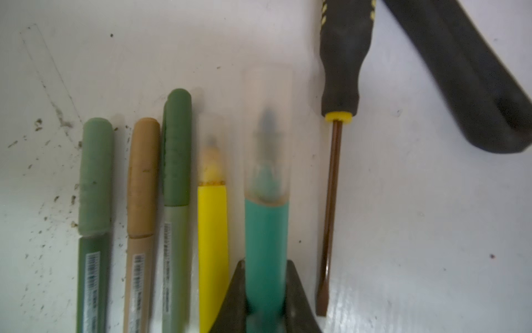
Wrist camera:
Is the yellow pen at (212, 231) located at the right of the gripper, in this picture? Yes or no?
Answer:
No.
Is the dark green pen at (93, 244) located at the right of the gripper, in this picture? Yes or no?
Answer:
No.
In the wrist camera's image, what's the vertical gap between the yellow pen at (212, 231) and the gripper's pointing direction?
Answer:
1.9 centimetres up.
Given the gripper's current pointing direction, how far ahead of the fingertips is the yellow pen at (212, 231)?
Answer:
0.8 centimetres.
remaining gripper advance to the dark green pen at (93, 244)?
Answer:
0.9 centimetres.
